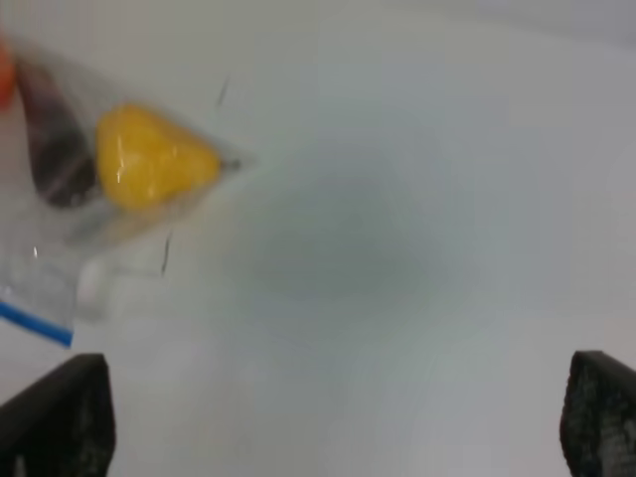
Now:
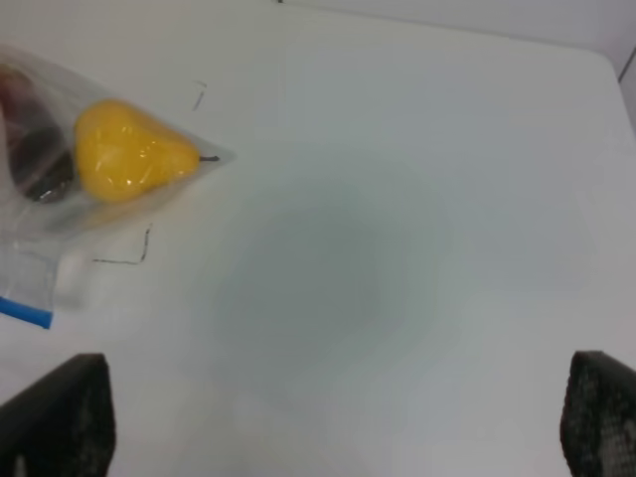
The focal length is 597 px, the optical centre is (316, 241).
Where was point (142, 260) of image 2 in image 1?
[163, 270]
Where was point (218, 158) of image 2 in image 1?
[239, 162]
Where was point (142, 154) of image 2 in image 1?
[162, 161]
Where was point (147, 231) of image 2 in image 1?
[168, 239]
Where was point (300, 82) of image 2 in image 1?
[326, 79]
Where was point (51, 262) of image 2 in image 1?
[72, 273]
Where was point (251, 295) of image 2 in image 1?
[274, 308]
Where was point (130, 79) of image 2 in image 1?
[152, 79]
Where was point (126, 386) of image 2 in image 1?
[147, 403]
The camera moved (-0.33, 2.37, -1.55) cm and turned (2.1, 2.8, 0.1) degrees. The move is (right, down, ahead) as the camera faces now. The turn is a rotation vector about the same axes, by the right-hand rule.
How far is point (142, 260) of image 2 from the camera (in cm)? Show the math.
Same point in image 1: (163, 270)
Lens distortion: small
Corrected for the turn = (163, 270) rotated by (-2.1, -2.8, -0.1) degrees = (131, 293)
Parallax in y = 293 - 260 = 33 px
Pixels from centre = 293 - 241 = 52 px
Depth = (focal length * move down - pixels from centre * move ahead) / parallax = (597 * 2.37 - 52 * (-1.55)) / 33 = (1414.89 - (-80.6)) / 33 = 1495.49 / 33 = 45.3 cm
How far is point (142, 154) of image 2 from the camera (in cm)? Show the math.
Same point in image 1: (162, 161)
Lens distortion: small
Corrected for the turn = (162, 161) rotated by (-2.1, -2.8, -0.1) degrees = (131, 183)
Parallax in y = 183 - 154 = 29 px
Pixels from centre = 183 - 241 = -58 px
Depth = (focal length * move down - pixels from centre * move ahead) / parallax = (597 * 2.37 - (-58) * (-1.55)) / 29 = (1414.89 - 89.9) / 29 = 1324.99 / 29 = 45.7 cm
